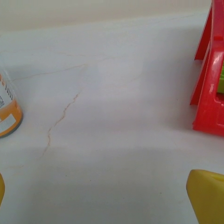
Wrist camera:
- the red tray near (x=214, y=112) fingertip range (meters): 0.119
